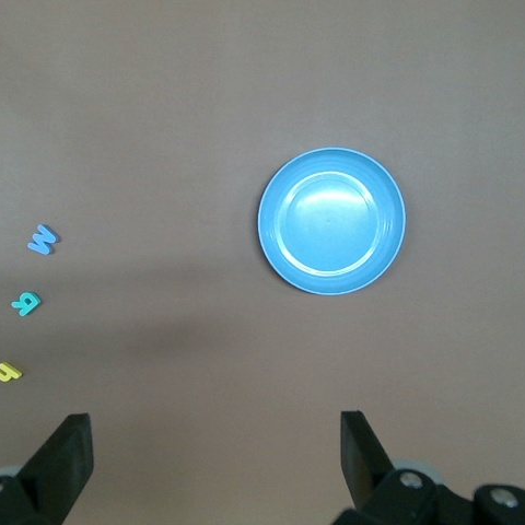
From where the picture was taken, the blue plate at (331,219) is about 58.5 cm away.
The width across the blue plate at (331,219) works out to 19.8 cm.
